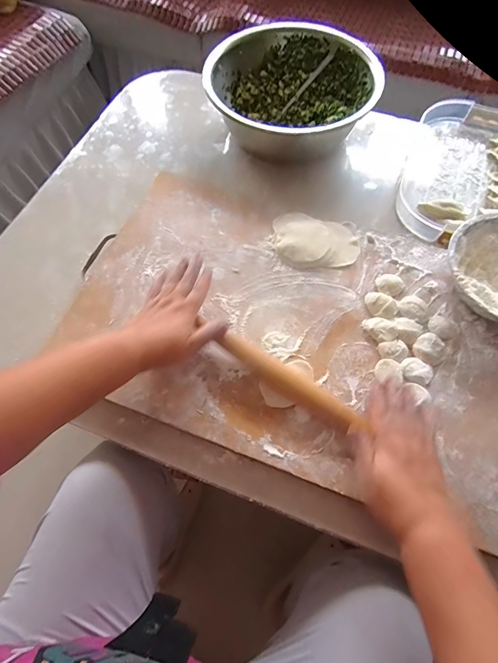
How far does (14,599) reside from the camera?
0.367m

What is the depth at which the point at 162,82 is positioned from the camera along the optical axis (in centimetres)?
68.3

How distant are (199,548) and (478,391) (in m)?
0.650

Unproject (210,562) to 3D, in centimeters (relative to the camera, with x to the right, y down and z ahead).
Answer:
(-8.2, 49.1, 74.5)

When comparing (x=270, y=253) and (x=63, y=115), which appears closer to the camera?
(x=270, y=253)

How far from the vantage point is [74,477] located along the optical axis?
1.384 feet

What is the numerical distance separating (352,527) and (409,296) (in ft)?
0.948

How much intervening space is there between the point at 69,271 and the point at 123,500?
32.3 cm

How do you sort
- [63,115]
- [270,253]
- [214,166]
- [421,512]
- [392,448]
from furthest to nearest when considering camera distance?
[63,115], [214,166], [270,253], [392,448], [421,512]

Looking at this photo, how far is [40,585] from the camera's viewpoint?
367mm

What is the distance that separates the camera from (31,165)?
954mm

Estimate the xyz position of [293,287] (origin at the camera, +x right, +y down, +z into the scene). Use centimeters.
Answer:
(6.0, -5.9, 47.4)

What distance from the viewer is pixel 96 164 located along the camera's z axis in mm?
602

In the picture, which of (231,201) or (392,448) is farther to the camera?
(231,201)

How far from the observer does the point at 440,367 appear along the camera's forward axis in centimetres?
42.5

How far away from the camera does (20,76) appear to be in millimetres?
859

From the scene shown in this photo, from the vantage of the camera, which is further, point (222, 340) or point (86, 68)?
point (86, 68)

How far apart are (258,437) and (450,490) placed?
206 millimetres

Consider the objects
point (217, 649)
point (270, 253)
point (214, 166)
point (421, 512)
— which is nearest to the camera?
point (421, 512)

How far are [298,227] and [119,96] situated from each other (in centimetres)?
45.3

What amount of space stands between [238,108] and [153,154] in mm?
176

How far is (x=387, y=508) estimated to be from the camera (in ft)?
1.051

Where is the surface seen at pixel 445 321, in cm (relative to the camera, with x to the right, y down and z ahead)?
(24.8, -1.2, 44.3)
